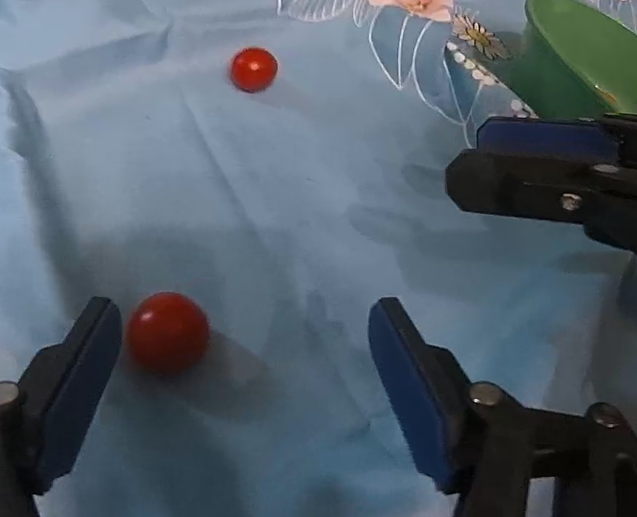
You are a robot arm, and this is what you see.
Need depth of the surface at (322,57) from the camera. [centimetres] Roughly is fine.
Its depth is about 28 centimetres.
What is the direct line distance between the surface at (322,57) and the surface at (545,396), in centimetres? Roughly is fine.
Approximately 25 centimetres.
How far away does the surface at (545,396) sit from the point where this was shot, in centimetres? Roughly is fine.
Approximately 15 centimetres.
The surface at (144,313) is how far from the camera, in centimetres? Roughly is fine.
About 15 centimetres.
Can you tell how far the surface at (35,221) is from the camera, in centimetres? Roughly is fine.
Somewhere near 15 centimetres.
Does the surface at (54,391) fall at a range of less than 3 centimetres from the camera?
no
